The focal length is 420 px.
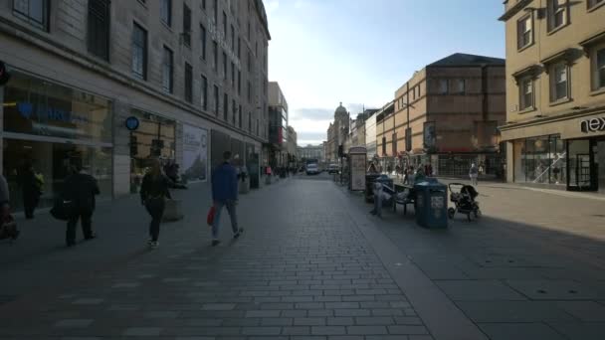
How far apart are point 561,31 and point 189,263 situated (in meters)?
23.4

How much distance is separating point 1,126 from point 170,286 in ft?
28.9

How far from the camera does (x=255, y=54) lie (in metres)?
54.0

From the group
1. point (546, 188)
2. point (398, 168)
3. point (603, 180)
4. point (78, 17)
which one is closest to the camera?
point (78, 17)

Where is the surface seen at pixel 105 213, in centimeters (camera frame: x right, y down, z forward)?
(-611, 135, 1313)

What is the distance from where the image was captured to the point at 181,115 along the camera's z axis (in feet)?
82.2

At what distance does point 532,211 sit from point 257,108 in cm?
4506

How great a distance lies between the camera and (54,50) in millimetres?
12758

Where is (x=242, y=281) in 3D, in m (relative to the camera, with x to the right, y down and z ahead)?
(-0.80, 1.50, 5.65)

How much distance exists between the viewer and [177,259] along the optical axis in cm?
696

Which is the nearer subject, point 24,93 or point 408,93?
point 24,93

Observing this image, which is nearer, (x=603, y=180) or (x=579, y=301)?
(x=579, y=301)

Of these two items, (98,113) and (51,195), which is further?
(98,113)

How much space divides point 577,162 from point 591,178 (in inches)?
39.2

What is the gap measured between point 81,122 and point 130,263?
10.1 meters

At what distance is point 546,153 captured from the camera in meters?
24.2

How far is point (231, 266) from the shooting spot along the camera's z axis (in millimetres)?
6484

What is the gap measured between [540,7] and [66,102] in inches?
968

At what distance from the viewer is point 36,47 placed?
12.1 meters

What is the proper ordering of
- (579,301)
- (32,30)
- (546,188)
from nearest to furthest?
(579,301), (32,30), (546,188)

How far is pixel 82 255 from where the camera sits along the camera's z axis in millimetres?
7207

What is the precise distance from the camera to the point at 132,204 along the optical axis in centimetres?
1559

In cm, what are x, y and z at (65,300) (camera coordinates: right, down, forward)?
(-273, 150, 486)
